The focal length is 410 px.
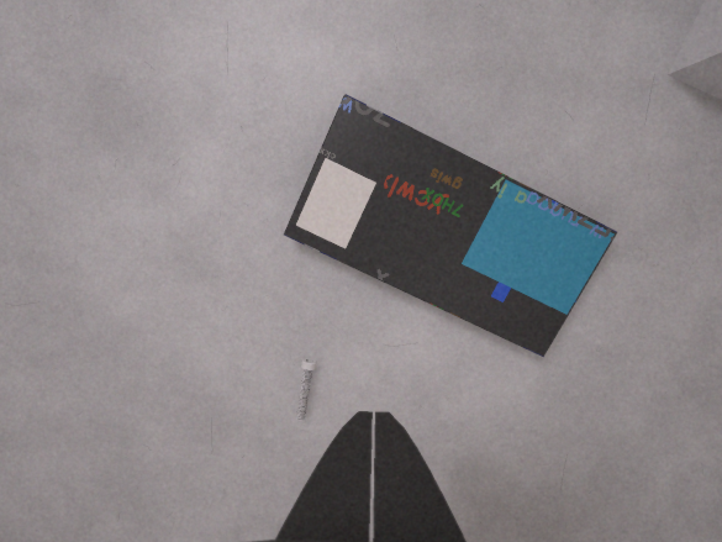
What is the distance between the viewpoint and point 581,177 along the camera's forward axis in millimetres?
242

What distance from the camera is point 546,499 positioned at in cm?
28.1

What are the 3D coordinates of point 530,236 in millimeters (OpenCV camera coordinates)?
(96, -19, 229)

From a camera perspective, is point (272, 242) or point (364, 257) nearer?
point (364, 257)

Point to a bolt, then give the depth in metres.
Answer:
(305, 387), 0.263 metres

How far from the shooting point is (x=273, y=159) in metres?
0.25

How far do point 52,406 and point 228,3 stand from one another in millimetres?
278

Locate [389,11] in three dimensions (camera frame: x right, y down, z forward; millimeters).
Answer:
(16, -144, 230)

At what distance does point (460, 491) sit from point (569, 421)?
8.9 cm

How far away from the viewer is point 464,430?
27.3cm

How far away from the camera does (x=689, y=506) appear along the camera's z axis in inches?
10.99

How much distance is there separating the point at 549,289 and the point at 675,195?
0.10m

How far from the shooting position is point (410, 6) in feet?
0.75

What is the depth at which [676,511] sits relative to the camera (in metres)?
0.28

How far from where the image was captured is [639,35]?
228mm

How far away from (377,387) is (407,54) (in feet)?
0.67

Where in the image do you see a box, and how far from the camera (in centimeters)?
(446, 227), 23.0 centimeters
